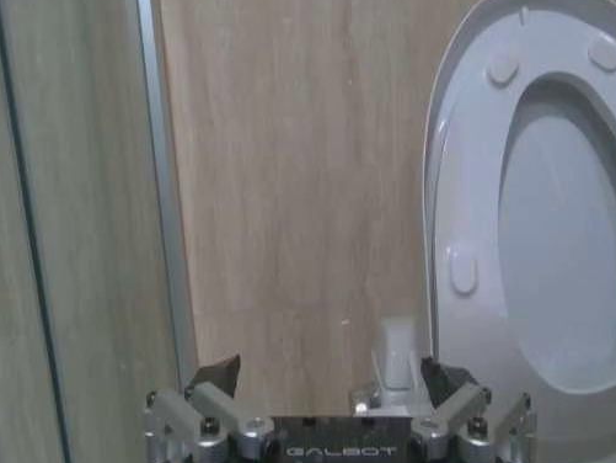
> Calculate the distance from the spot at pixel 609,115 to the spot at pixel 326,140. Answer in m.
About 0.463 m.
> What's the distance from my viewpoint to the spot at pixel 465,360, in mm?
It's about 467 mm away.
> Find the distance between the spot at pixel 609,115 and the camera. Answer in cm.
49.2 cm.
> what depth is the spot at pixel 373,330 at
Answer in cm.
83.4 cm.
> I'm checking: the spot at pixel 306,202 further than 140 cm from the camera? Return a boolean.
False
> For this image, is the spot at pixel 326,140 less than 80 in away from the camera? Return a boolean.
True
